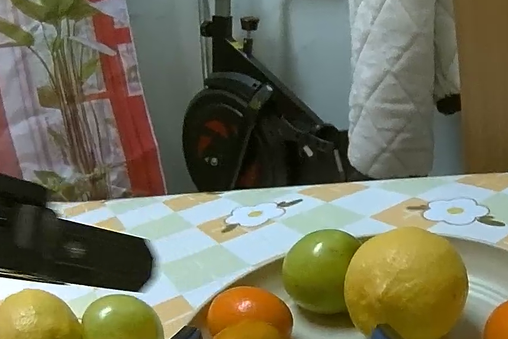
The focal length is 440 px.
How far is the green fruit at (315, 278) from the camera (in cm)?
23.6
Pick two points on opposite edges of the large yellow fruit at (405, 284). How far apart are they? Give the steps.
Physical size: about 5.4 cm
Edge pixels: (348, 268), (465, 301)
Size in the image = sqrt((465 - 348)^2 + (301 - 268)^2) = 122 px
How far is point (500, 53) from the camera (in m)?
0.484
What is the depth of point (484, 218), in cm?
32.8
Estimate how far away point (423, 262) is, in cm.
17.8
